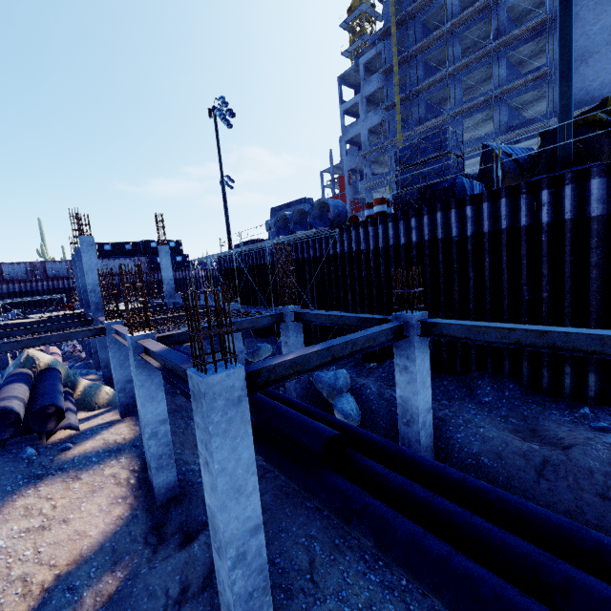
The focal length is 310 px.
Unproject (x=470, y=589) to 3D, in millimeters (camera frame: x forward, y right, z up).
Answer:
(3824, 2061, -3555)

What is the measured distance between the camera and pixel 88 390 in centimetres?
1529

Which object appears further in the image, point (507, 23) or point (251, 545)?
point (507, 23)

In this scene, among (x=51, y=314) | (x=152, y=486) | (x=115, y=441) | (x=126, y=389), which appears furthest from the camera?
(x=51, y=314)

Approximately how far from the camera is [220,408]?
13.6 ft

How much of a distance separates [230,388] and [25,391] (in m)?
12.3

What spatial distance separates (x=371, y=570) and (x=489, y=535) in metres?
2.97

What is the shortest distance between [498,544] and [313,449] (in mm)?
3302

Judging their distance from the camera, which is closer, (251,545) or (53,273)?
(251,545)

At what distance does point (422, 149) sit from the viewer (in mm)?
11812

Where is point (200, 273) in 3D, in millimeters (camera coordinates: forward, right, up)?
(48781, -16845, 5107)

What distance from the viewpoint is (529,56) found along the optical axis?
29109 mm

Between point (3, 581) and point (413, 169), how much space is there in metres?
16.4

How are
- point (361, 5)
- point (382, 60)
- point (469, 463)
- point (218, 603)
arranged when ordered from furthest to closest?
point (361, 5), point (382, 60), point (469, 463), point (218, 603)

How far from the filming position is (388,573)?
20.2 ft

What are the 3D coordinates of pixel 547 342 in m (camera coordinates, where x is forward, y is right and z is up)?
(5.42, 4.30, -0.65)

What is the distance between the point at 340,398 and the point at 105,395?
40.6ft

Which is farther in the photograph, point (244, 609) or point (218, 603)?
point (218, 603)

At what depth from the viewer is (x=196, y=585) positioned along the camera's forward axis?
616cm

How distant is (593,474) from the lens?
6.25 m

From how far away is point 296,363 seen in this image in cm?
530

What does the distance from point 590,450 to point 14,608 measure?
40.2 ft

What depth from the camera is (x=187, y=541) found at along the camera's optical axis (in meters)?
7.44
